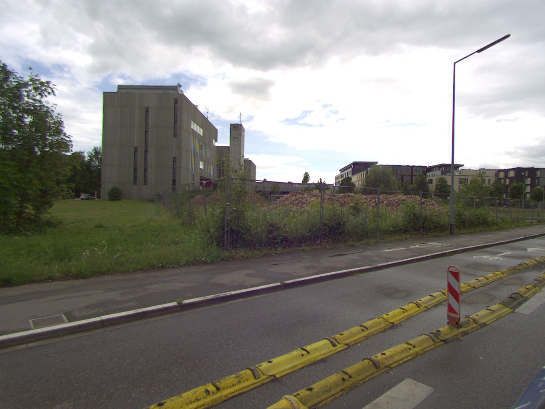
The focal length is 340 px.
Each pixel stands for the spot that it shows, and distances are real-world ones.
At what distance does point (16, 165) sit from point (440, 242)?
15068 mm

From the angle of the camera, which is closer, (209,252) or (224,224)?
(209,252)

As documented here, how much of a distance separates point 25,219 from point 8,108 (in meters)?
3.60

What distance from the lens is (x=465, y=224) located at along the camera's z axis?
62.1ft

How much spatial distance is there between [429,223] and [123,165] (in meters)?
72.8

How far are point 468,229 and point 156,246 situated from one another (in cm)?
1663

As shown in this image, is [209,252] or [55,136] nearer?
[209,252]

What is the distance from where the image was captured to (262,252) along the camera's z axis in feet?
29.6

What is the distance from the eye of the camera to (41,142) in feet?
38.6

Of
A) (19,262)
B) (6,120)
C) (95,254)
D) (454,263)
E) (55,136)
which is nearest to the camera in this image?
(19,262)

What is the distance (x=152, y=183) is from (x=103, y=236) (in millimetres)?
67881

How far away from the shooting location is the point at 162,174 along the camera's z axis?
247 ft

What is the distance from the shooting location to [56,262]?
676 cm

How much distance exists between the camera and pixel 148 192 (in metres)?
75.5

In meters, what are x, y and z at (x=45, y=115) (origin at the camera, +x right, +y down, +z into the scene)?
(-7.23, -2.73, 10.95)

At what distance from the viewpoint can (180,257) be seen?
7.53 meters

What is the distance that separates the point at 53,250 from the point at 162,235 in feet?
12.3

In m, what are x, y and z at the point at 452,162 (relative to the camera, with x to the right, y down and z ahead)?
(8.92, -1.99, 16.43)

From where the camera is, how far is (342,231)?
465 inches

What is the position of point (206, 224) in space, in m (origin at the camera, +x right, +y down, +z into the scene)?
(-2.00, 0.58, 10.41)

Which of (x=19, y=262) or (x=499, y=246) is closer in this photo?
(x=19, y=262)

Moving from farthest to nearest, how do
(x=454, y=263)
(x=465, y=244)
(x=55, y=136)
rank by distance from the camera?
(x=465, y=244), (x=55, y=136), (x=454, y=263)

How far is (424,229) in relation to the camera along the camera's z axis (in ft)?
51.3
